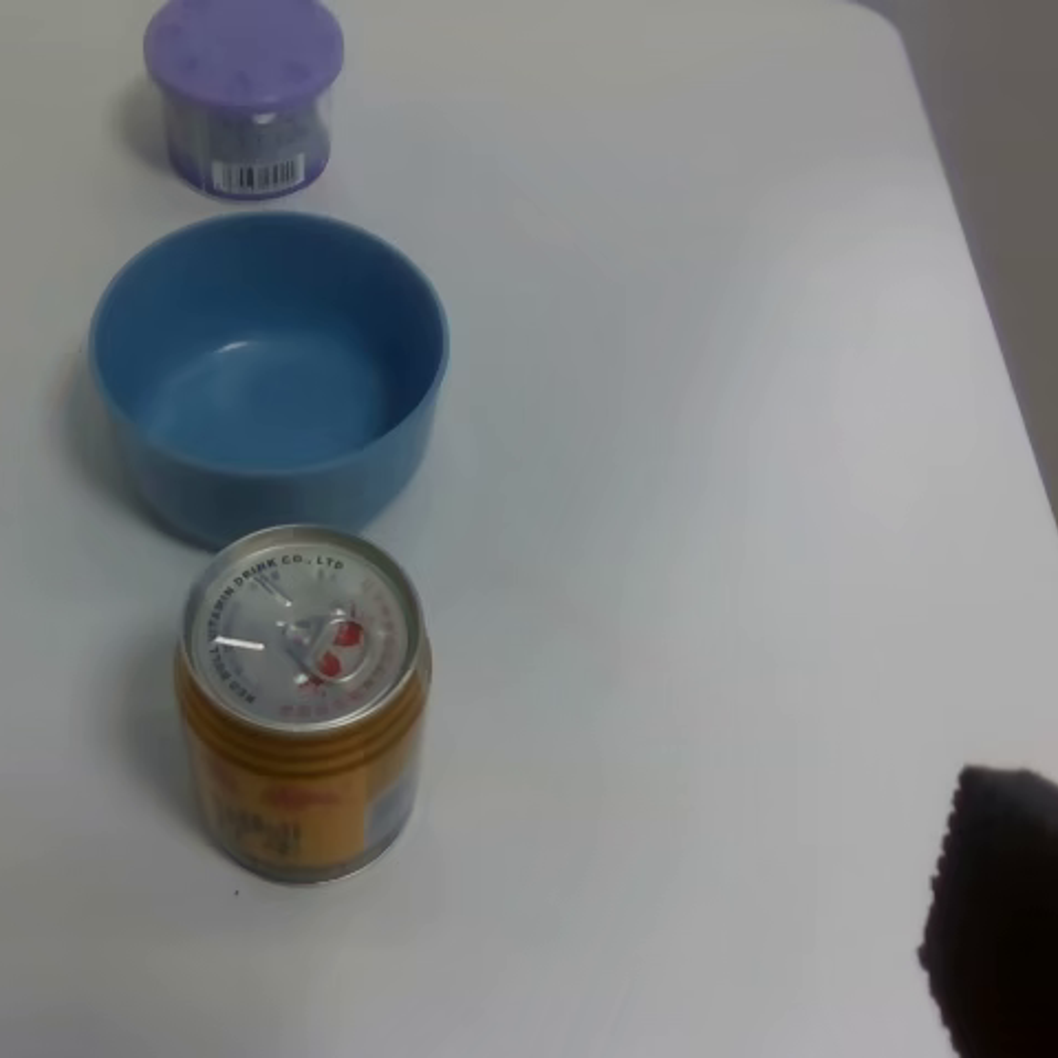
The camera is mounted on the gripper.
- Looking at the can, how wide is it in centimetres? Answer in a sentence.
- Measured across, the can comes to 6.1 centimetres.
